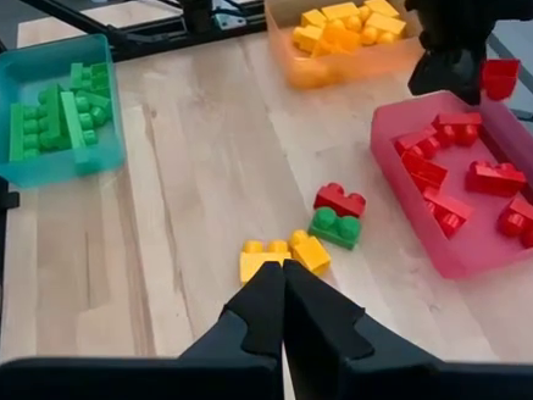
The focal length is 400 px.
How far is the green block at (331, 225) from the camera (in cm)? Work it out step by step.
Real size ≈ 6.2 cm
Opposite edges: (312, 218), (359, 236)
Size in pixels = √((359 - 312)² + (236 - 218)²) = 50 px
Distance = focal length · real size / size in pixels = 400 · 6.2 / 50 = 49.6 cm
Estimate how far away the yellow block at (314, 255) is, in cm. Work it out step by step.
Real size ≈ 5.7 cm
Opposite edges: (292, 238), (328, 266)
Size in pixels = √((328 - 292)² + (266 - 238)²) = 46 px
Distance = focal length · real size / size in pixels = 400 · 5.7 / 46 = 49.6 cm
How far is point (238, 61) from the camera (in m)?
0.720
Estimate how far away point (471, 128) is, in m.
0.573
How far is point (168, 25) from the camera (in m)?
0.755
